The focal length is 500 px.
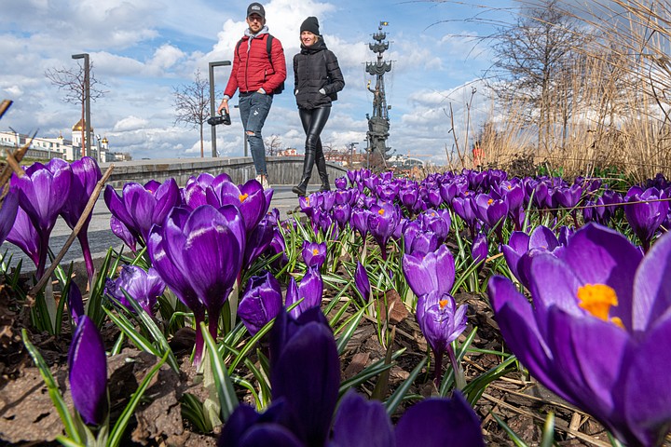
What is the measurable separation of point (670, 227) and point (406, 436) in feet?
6.79

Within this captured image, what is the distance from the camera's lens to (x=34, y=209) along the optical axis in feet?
3.96

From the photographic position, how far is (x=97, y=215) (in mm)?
4293

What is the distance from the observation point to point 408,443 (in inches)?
16.5

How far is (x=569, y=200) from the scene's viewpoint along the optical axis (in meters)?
2.68

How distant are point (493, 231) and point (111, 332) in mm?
1854

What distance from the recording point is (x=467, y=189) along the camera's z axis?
3914 millimetres

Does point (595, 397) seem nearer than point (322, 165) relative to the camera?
Yes

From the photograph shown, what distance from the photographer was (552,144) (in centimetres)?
752

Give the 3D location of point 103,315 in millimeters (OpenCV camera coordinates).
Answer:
(-652, 258, 1400)

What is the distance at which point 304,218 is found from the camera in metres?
4.54

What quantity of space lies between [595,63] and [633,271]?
6024mm

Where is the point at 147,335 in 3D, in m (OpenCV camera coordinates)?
(-0.52, 0.31, 1.37)

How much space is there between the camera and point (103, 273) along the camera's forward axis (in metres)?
1.40

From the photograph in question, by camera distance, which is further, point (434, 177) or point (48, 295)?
point (434, 177)

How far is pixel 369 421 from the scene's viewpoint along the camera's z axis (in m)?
0.41

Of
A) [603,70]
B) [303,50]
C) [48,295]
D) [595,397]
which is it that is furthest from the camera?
[303,50]

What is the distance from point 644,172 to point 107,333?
4766 millimetres

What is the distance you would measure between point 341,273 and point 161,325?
1326 millimetres

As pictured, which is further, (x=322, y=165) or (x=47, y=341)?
(x=322, y=165)

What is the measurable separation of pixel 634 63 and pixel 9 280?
12.4 ft

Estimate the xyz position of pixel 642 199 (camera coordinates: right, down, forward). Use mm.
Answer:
(1251, -97, 2027)

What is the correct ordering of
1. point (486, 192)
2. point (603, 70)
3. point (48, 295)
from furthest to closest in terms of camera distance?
point (603, 70) > point (486, 192) > point (48, 295)
